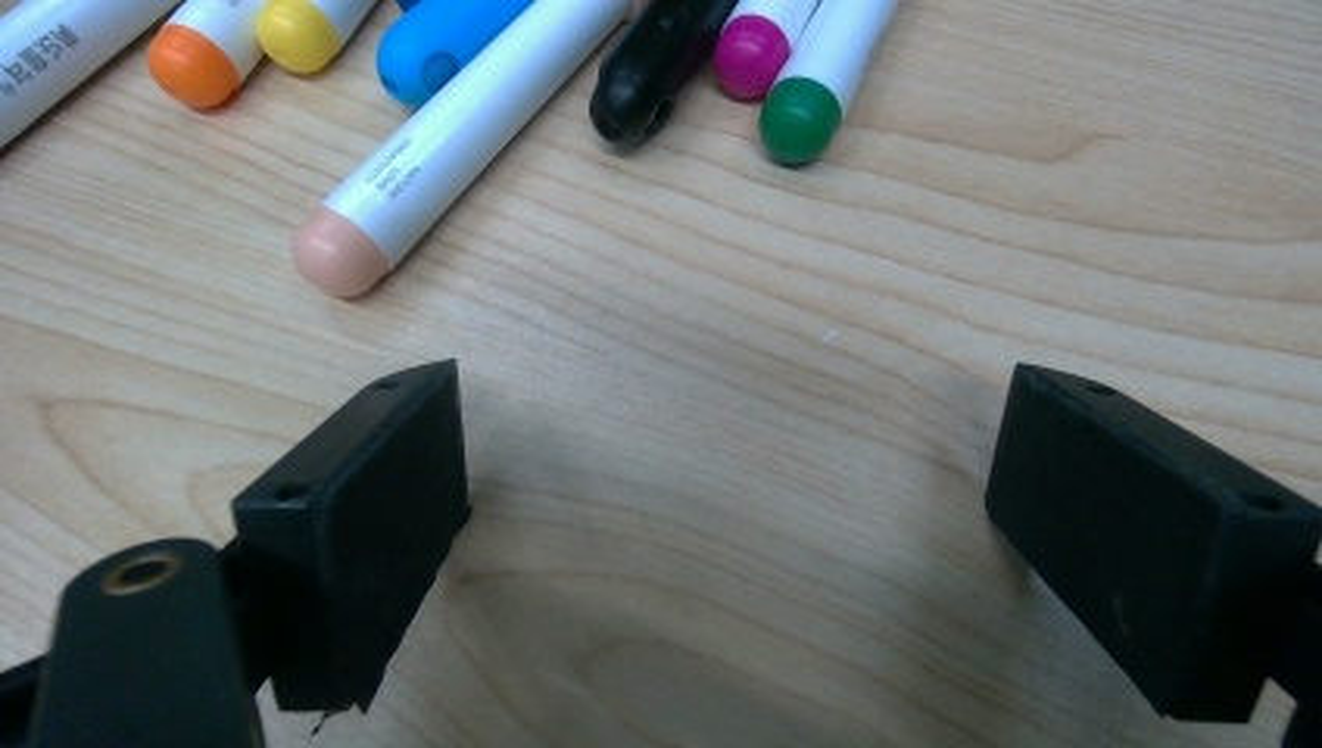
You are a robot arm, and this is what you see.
<question>30 mm of clearance, enough for the marker caps?</question>
<answer>yes</answer>
<question>please estimate depth for the marker caps
[mm] Leave out the unit.</question>
<answer>124</answer>
